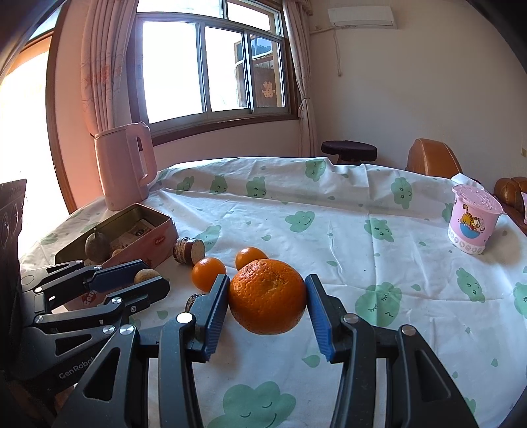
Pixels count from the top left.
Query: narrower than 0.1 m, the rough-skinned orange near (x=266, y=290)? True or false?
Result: True
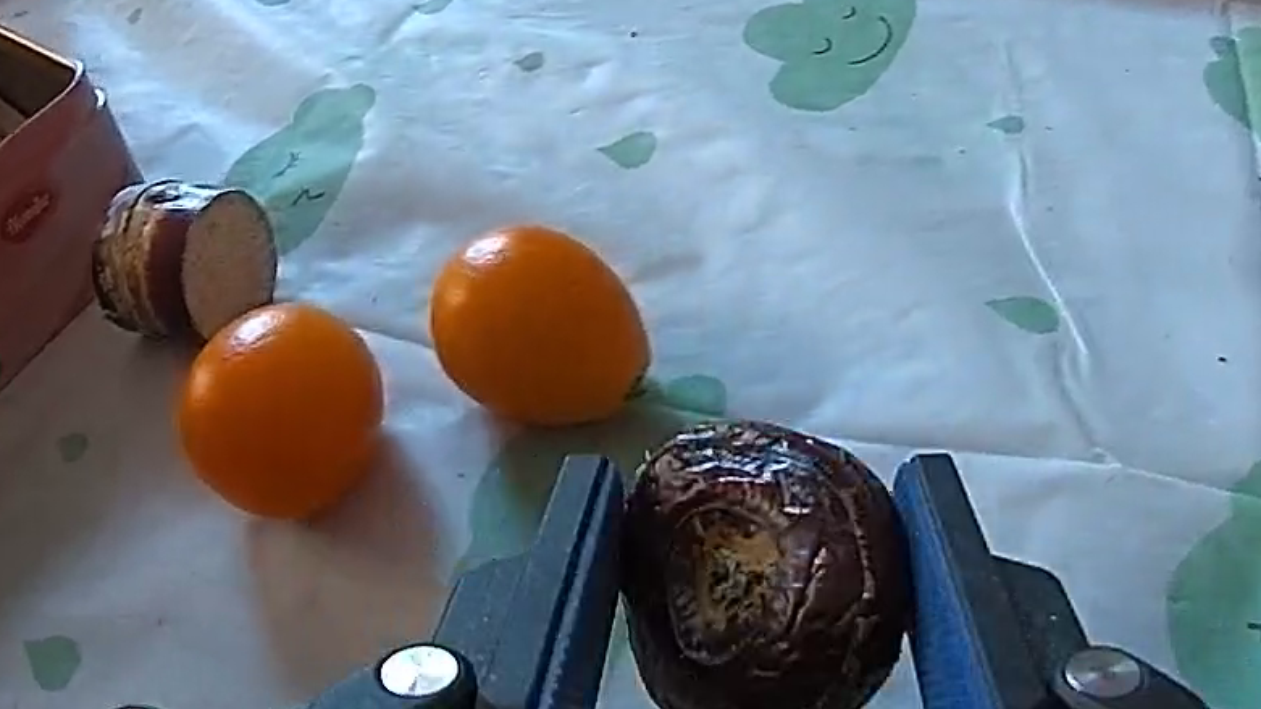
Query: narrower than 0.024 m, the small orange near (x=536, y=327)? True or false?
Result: False
